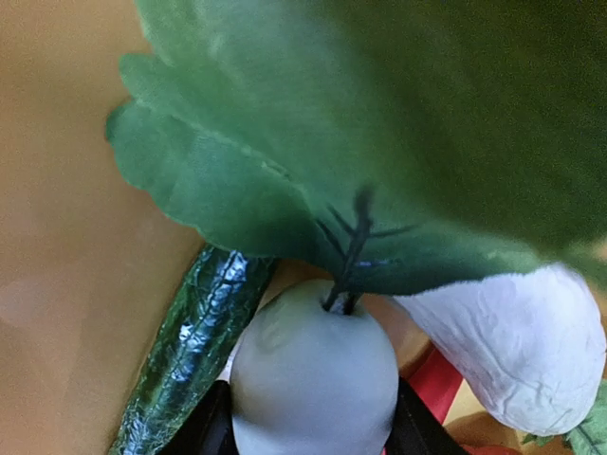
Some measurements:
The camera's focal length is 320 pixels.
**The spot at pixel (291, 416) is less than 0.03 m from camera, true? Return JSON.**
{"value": false}

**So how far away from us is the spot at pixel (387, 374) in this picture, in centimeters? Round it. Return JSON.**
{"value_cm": 8}

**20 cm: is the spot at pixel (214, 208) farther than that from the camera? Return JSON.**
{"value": false}

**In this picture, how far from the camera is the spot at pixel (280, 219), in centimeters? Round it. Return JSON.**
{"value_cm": 9}

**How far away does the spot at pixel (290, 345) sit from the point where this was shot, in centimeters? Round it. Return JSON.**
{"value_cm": 8}

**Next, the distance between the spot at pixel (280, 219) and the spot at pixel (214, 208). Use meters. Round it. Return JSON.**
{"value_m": 0.02}

